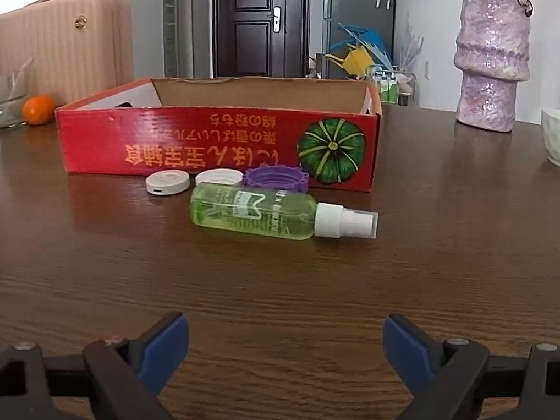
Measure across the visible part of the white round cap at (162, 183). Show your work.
Actual size ≈ 4.0 cm
Edges: (145, 185), (190, 180)
Apparent size = √((190 - 145)² + (185 - 180)²) = 45 px
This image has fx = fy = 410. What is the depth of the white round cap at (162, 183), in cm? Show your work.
Depth = focal length · actual size / apparent size = 410 · 4.0 / 45 = 36.4 cm
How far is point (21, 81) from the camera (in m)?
0.642
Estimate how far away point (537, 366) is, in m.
0.073
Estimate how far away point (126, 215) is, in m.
0.315
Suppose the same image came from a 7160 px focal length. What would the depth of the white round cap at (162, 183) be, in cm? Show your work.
Depth = focal length · actual size / apparent size = 7160 · 4.0 / 45 = 636.4 cm
